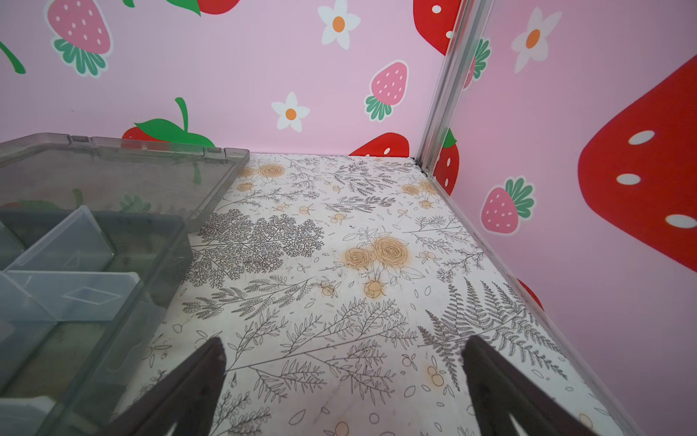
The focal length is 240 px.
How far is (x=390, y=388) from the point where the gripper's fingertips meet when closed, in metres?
0.11

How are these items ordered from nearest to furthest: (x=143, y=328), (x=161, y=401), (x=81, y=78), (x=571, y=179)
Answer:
(x=161, y=401), (x=143, y=328), (x=571, y=179), (x=81, y=78)

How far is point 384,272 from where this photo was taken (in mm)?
257

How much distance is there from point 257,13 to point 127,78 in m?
0.21

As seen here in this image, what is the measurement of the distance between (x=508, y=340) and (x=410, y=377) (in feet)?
0.33

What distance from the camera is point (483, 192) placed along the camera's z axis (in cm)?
38.2

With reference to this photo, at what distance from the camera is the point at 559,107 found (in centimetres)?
26.9

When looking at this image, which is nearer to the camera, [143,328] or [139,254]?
[143,328]

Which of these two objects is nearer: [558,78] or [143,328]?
[143,328]

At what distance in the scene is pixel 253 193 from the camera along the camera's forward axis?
33.2cm

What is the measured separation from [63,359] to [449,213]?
15.63 inches

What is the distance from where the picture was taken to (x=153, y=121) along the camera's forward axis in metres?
0.40

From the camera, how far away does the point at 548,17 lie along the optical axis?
280 mm

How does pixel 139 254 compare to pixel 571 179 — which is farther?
pixel 571 179

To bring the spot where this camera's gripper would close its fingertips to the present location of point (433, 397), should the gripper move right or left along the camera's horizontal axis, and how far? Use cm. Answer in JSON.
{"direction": "right", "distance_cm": 6.5}

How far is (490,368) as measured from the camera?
78 mm

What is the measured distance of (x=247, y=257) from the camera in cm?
25.0

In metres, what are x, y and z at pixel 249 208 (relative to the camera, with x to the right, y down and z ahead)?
(-0.120, -0.004, 0.308)

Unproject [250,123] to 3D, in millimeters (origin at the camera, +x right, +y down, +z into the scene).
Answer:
(-165, -145, 427)

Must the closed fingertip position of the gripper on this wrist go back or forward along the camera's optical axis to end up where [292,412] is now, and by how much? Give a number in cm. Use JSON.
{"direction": "forward", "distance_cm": 6.6}

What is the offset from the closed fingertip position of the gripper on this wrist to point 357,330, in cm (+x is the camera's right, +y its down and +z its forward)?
(1.2, 4.3, 11.2)

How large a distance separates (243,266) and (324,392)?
130mm

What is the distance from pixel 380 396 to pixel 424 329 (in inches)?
2.60

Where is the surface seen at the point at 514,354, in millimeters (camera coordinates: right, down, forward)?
(143, 112, 206)

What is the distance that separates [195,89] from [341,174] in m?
0.26

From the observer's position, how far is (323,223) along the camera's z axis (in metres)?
0.30

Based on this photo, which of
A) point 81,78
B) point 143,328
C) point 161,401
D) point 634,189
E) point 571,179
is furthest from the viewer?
point 81,78
